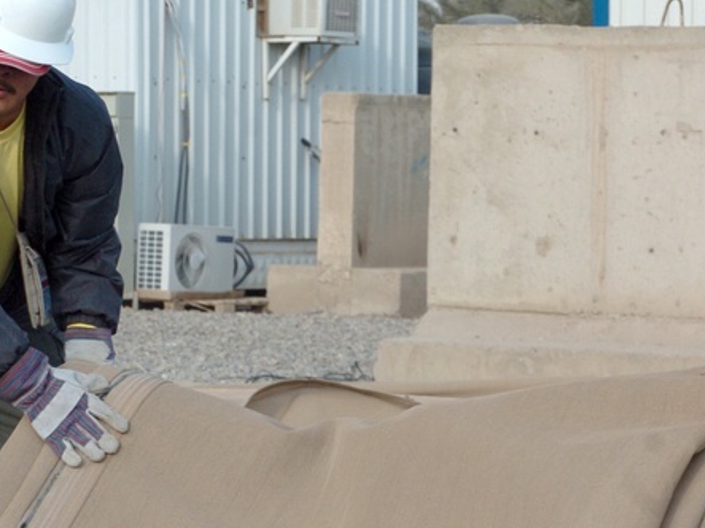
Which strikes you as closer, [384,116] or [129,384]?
[129,384]

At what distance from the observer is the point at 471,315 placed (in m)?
10.4

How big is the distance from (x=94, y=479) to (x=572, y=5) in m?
31.7

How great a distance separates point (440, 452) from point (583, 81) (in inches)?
247

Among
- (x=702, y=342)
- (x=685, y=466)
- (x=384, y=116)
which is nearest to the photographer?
(x=685, y=466)

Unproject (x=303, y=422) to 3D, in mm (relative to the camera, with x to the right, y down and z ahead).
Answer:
(-128, 412, 4906)

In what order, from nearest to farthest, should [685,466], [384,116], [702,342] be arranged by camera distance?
[685,466], [702,342], [384,116]

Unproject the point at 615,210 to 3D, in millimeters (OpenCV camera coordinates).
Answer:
(1404, -286, 10025)

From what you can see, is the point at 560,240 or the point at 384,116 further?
the point at 384,116

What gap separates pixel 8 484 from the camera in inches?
169

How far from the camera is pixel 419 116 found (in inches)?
682

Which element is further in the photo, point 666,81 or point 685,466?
point 666,81

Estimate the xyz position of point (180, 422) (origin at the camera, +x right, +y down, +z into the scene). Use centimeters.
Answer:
(-39, 36, 428)

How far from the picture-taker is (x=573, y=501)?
150 inches

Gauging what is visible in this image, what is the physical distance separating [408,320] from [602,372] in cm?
622

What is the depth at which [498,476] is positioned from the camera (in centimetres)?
398

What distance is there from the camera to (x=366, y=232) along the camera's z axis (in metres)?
16.7

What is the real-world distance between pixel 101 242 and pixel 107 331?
0.23 meters

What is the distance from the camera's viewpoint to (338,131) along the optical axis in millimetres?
16583

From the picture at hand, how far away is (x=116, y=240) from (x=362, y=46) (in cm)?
1481

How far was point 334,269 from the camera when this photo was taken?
16441 mm

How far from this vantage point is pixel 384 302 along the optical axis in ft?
52.7

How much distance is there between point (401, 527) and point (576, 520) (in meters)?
0.43
